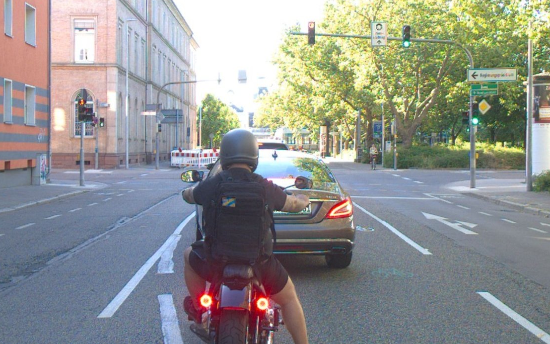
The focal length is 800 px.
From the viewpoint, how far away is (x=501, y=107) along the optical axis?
6066 centimetres

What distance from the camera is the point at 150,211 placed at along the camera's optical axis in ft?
63.1

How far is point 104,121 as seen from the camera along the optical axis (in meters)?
47.9

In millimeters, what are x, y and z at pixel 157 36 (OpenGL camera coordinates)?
(-9451, 10364, -63975)

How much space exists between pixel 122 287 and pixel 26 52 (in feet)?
69.8

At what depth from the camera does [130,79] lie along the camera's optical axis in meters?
53.1

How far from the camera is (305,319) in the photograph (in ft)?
17.8

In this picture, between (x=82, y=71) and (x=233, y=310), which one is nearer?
(x=233, y=310)

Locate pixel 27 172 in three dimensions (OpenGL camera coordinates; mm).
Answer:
(-8953, 0, -29065)

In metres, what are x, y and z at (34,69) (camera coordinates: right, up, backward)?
(-8.76, 3.55, -29.13)

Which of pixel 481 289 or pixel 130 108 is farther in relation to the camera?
pixel 130 108

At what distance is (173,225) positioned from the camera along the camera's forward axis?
1549 cm

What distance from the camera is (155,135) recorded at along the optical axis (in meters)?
63.4

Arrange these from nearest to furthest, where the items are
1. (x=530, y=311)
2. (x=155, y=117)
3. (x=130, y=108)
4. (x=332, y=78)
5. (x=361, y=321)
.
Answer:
(x=361, y=321)
(x=530, y=311)
(x=130, y=108)
(x=155, y=117)
(x=332, y=78)

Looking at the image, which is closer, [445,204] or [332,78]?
[445,204]

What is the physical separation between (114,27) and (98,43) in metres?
1.34

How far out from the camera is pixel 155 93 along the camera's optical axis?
62589mm

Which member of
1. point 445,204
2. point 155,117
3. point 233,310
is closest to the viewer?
point 233,310

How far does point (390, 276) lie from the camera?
376 inches

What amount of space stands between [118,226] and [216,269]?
10.9 m

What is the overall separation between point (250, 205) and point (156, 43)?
199 ft

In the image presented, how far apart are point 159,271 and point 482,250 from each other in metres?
4.95

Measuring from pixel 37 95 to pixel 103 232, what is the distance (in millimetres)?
16484
